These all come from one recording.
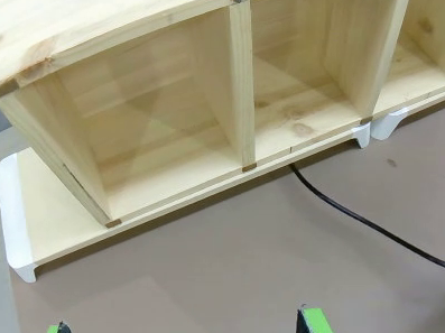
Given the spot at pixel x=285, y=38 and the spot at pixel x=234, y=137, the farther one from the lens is the spot at pixel x=285, y=38.
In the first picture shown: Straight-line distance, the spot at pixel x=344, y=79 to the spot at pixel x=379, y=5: 15.8 cm.
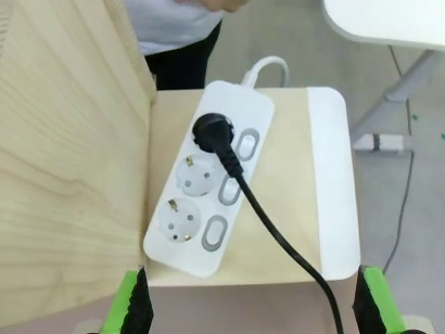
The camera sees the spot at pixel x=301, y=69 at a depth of 147.2 cm.
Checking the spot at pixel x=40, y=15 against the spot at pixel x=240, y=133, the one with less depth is the spot at pixel x=40, y=15.
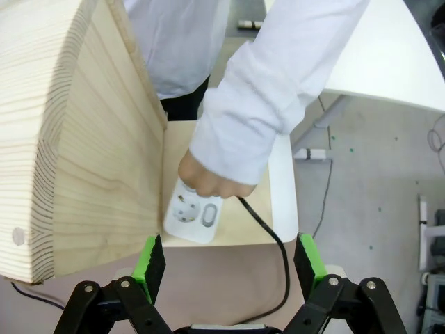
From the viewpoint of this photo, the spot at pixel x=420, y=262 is 125.4 cm away.
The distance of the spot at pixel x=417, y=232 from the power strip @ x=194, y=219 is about 172.9 cm.
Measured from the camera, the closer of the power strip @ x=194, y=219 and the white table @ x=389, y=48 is the power strip.
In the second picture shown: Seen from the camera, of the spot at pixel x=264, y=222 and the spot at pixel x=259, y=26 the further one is the spot at pixel x=259, y=26.
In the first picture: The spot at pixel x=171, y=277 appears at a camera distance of 52.5 cm.
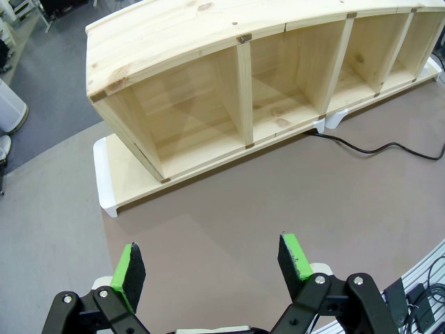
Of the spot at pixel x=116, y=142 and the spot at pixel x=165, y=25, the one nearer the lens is the spot at pixel x=165, y=25.
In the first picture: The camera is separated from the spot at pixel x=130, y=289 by 52.0 cm.
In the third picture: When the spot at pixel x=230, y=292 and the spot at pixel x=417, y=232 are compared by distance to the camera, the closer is the spot at pixel x=230, y=292.
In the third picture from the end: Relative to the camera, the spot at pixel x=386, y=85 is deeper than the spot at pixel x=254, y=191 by 107.2 cm.
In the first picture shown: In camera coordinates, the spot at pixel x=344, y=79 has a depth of 55.4 cm.
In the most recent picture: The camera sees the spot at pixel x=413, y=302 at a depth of 47.3 cm.
